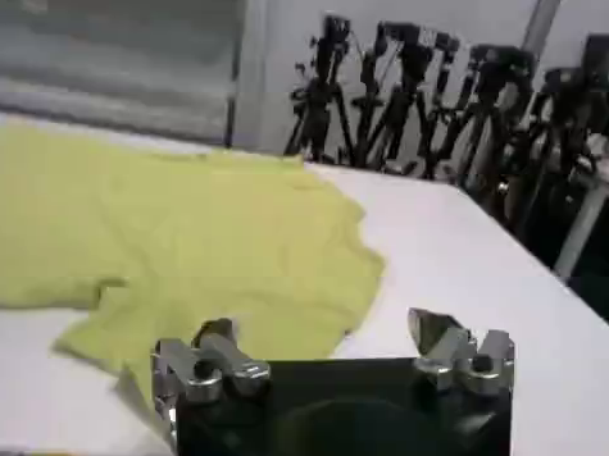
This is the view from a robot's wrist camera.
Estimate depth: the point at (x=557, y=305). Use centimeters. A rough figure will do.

43 centimetres

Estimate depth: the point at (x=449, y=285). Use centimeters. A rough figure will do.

43 centimetres

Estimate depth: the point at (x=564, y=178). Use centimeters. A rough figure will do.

130 centimetres

